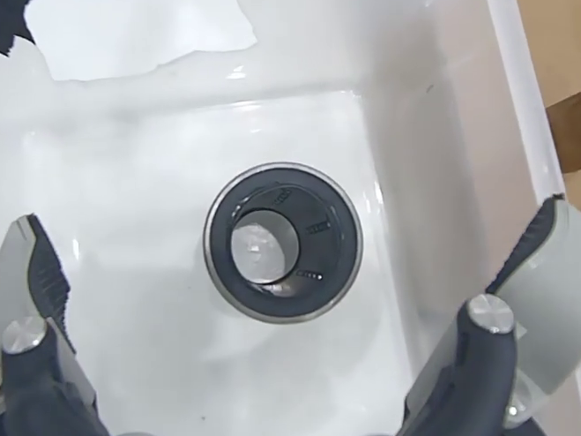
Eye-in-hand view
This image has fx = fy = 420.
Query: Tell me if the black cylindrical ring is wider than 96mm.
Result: no
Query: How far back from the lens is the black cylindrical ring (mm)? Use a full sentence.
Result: The estimated depth of the black cylindrical ring from the camera is 143mm.
